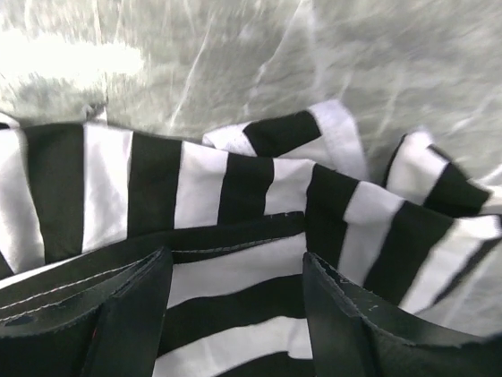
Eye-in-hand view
> Compute the distance from the fingertips to the striped cloth at pixel (59, 192). (Unit: centimetres) Round it. Digits only.
7
